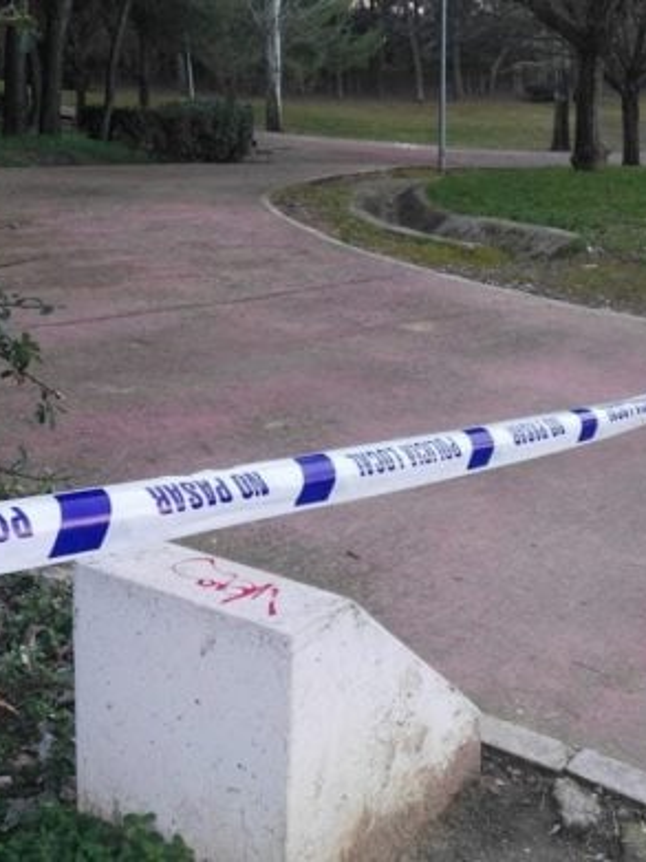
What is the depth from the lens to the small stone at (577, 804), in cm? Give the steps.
Edges: (571, 778), (571, 829)
Real size parallel to the image plane: about 12.2 cm
Size in pixels = 829 - 778 = 51 px
Focal length: about 1300 px
Depth = focal length * real size / size in pixels = 1300 * 12.2 / 51 = 311.0 cm
